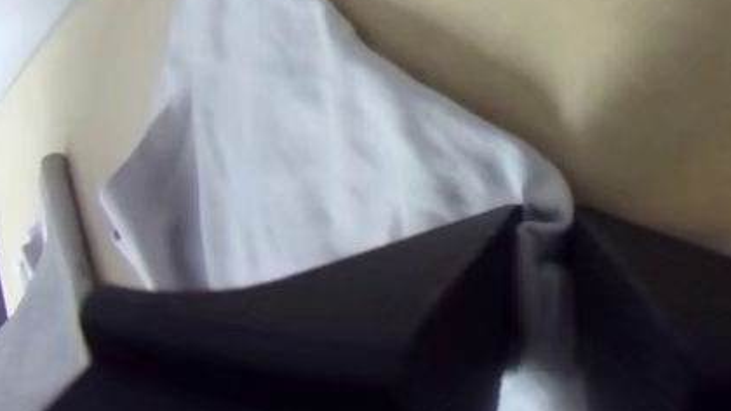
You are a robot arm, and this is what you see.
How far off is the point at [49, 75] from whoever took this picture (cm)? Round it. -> I'd say 37 cm.
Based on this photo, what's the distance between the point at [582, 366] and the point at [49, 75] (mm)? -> It comes to 390 mm.
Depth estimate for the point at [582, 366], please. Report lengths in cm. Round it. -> 10 cm or so.
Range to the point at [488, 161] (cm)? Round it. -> About 11 cm.
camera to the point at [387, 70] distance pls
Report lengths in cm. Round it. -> Maybe 13 cm.
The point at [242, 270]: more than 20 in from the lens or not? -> No.
